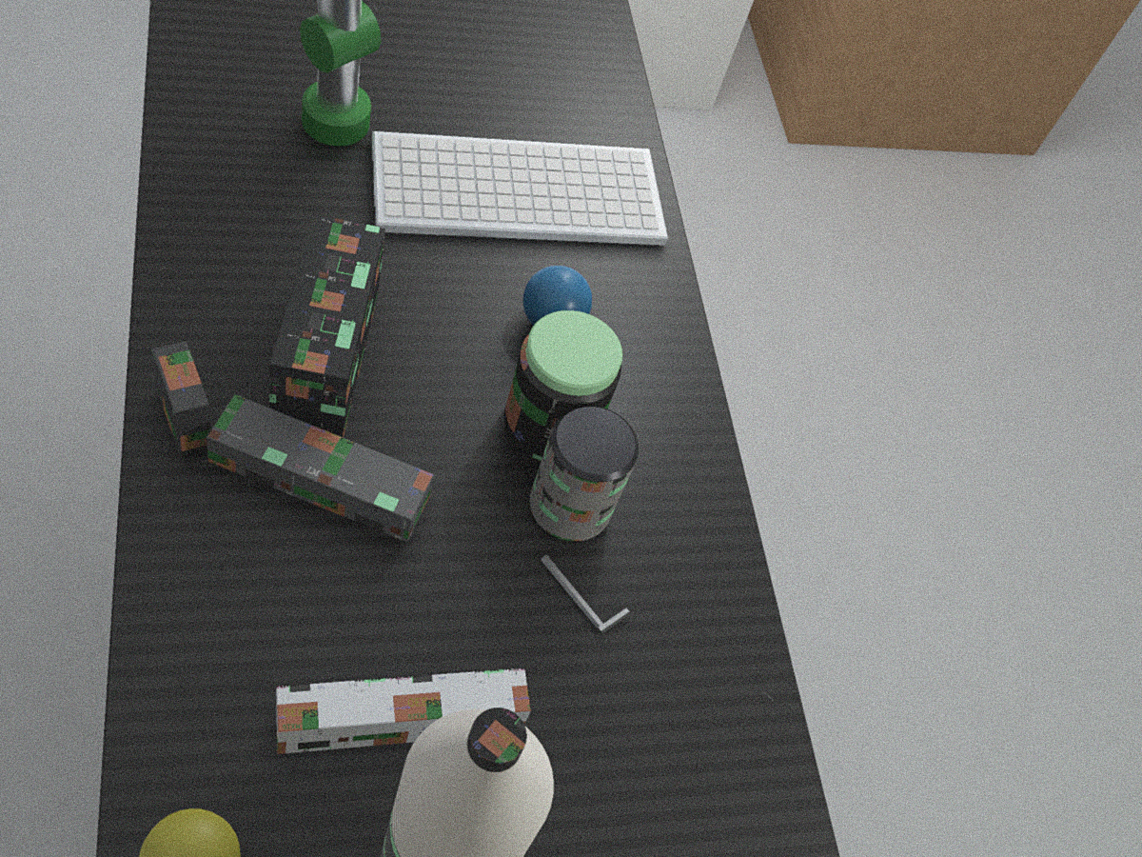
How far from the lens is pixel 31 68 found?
7.650 ft

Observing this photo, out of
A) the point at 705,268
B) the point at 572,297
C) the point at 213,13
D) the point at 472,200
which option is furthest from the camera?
the point at 705,268

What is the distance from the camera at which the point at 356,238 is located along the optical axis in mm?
1106

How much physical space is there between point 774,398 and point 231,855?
156.3cm

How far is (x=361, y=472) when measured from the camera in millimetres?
1039

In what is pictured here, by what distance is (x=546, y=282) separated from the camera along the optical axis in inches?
45.83

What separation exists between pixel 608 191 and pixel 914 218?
1.454 m

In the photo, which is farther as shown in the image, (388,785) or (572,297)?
(572,297)

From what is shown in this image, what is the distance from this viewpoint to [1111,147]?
2.853m

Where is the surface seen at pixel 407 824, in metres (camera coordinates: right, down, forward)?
(-0.094, 0.227, 0.713)

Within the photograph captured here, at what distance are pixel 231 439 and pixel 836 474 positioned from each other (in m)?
1.371

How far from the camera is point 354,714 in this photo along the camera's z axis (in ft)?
3.003

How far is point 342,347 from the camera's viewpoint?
1.038 meters

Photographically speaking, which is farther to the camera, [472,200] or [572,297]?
[472,200]

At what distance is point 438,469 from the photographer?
1.102 m

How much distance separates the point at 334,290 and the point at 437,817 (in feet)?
1.714

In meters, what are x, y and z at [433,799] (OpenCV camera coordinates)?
(-0.076, 0.205, 0.687)

